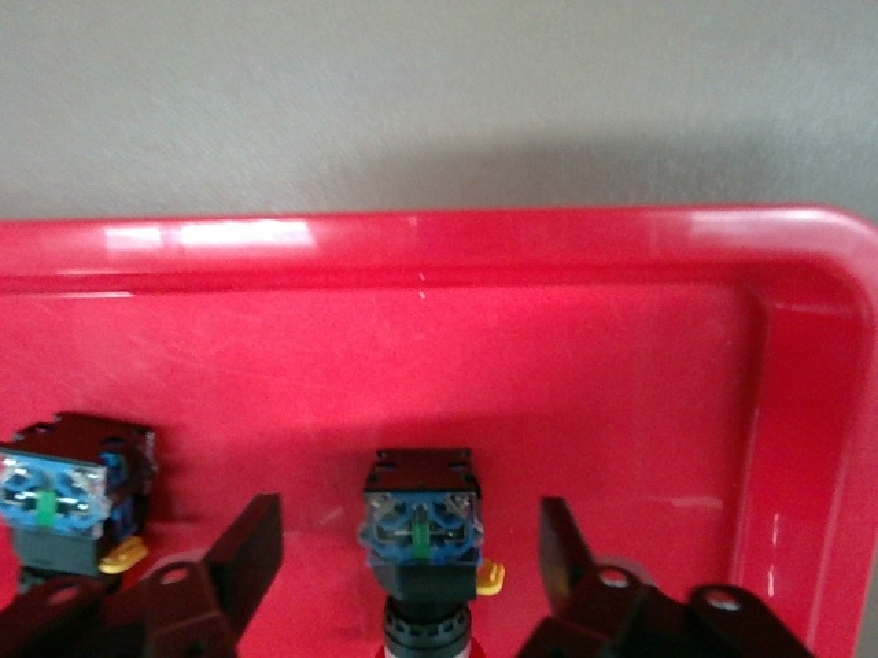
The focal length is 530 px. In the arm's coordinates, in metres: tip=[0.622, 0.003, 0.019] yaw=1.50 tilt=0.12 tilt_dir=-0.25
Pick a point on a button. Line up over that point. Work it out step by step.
Button: at (420, 514)
Spot straight below the gripper: (409, 535)
Error right in the image ~ 0.004 m
Error up in the image ~ 0.012 m
Image right, in the arm's axes = (cos(yaw), sin(yaw)) = (cos(1.50), sin(1.50)) = (0.071, 0.997)
Image up, in the arm's axes = (-sin(yaw), cos(yaw)) = (-0.997, 0.071)
Move = error right * image right + error up * image up = 0.004 * (0.071, 0.997) + 0.012 * (-0.997, 0.071) = (-0.012, 0.005) m
Target = tip + move = (0.622, 0.003) + (-0.012, 0.005) = (0.610, 0.008) m
Distance to move = sqrt((-0.012)**2 + 0.005**2) = 0.013 m
Lined up before the move (within 0.02 m)? 0.013 < 0.02, so yes
